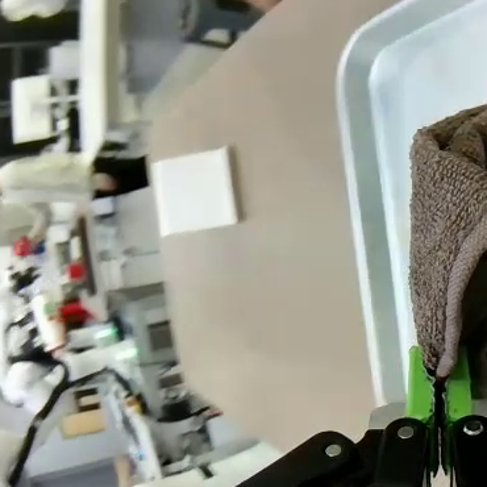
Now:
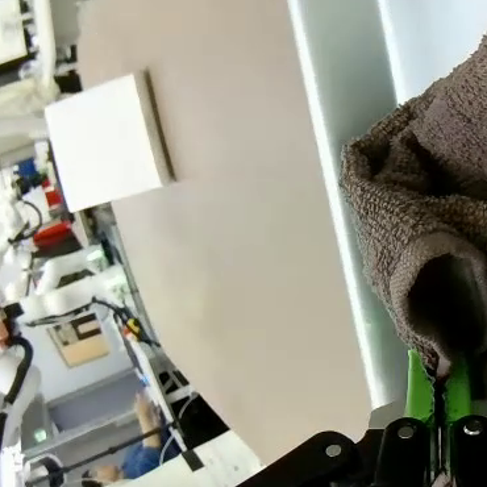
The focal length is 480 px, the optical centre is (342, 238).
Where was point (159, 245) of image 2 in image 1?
[213, 277]
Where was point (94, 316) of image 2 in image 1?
[95, 390]
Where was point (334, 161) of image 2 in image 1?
[353, 177]
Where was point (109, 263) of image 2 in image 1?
[119, 339]
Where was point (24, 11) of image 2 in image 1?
[53, 94]
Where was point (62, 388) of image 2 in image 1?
[50, 464]
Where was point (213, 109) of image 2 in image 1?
[283, 170]
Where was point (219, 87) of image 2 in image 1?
[289, 157]
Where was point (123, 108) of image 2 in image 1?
[212, 171]
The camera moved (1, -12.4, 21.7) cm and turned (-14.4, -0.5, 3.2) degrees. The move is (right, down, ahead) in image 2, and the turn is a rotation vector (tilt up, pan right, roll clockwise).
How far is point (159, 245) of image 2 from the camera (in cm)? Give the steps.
In image 1: (213, 277)
Lens distortion: too large to triangulate
Depth ≈ 53.3 cm
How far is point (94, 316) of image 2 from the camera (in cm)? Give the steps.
In image 1: (95, 390)
Lens distortion: too large to triangulate
Depth ≈ 268.4 cm
